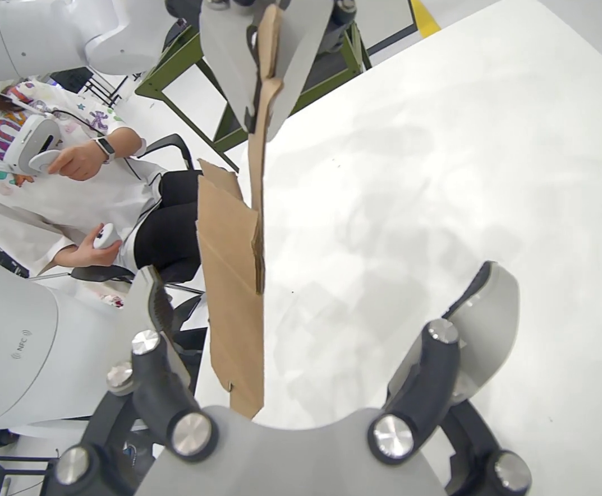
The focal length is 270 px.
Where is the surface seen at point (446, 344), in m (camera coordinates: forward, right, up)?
(0.071, 0.039, -0.026)

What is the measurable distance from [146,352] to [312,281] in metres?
0.296

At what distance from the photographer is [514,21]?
33.4 cm

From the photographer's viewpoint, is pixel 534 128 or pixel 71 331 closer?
pixel 534 128

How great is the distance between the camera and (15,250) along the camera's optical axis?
65.0 centimetres

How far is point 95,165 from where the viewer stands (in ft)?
2.121

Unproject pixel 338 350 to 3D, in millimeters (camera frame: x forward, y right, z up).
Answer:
(302, 41, -115)

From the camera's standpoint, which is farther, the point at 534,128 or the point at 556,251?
the point at 534,128

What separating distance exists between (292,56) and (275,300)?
0.329 m

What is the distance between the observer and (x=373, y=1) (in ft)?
3.735

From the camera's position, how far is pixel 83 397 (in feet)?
1.311

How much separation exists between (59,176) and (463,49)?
90.0 cm

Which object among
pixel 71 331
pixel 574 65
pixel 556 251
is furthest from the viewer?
pixel 71 331

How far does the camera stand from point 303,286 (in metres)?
0.370

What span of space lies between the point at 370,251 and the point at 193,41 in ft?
2.607

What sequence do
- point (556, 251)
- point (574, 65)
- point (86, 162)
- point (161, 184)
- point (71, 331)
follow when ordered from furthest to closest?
1. point (161, 184)
2. point (86, 162)
3. point (71, 331)
4. point (574, 65)
5. point (556, 251)

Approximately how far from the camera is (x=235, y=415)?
0.062 meters

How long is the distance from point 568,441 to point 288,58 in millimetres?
298

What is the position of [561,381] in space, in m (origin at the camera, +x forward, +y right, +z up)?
(0.185, 0.199, -0.102)

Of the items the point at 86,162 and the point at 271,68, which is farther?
the point at 86,162

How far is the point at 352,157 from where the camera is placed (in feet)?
1.353

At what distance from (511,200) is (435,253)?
0.300ft

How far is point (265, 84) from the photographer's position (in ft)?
0.294
